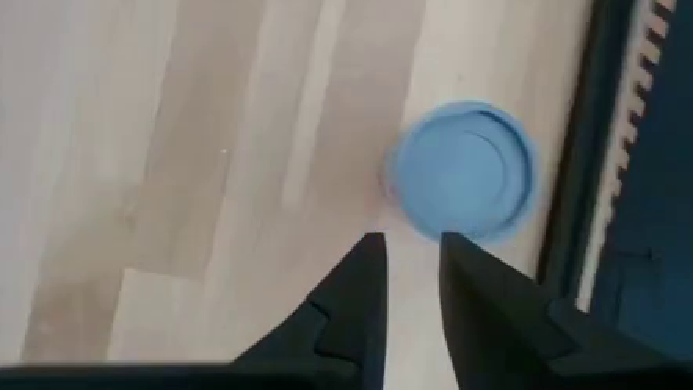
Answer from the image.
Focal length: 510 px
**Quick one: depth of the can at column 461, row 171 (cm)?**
Around 22.1 centimetres.

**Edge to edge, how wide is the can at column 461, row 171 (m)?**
It measures about 0.062 metres.

